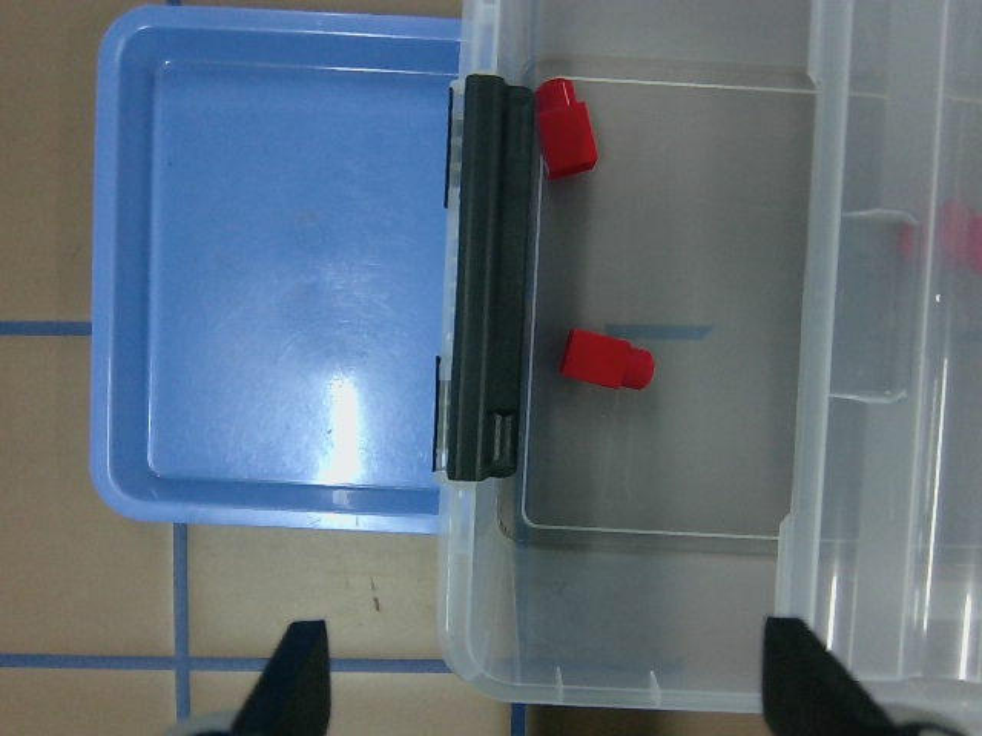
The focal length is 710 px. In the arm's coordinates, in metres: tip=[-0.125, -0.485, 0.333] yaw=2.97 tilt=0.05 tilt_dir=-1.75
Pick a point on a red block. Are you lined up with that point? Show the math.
Red block: at (599, 359)
Where the gripper would land: (513, 427)
Error right in the image ≈ 0.053 m
Error up in the image ≈ 0.049 m
Image right, in the arm's axes = (cos(yaw), sin(yaw)) = (cos(2.97), sin(2.97)) = (-0.985, 0.171)
Image up, in the arm's axes = (-sin(yaw), cos(yaw)) = (-0.171, -0.985)
Move = error right × image right + error up × image up = 0.053 × (-0.985, 0.171) + 0.049 × (-0.171, -0.985) = (-0.061, -0.039) m
Goal = tip + move = (-0.125, -0.485) + (-0.061, -0.039) = (-0.186, -0.524) m
Distance to move = √((-0.061)² + (-0.039)²) = 0.072 m
Lined up (within 0.02 m)? 0.072 ≥ 0.02, so no
